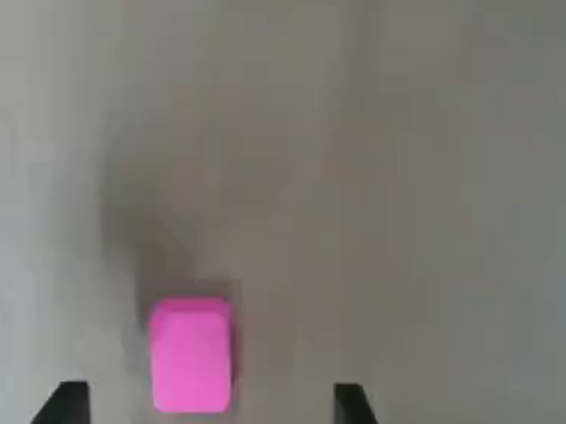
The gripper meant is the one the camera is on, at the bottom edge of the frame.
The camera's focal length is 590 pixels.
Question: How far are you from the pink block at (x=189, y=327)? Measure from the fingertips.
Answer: ~2.6 cm.

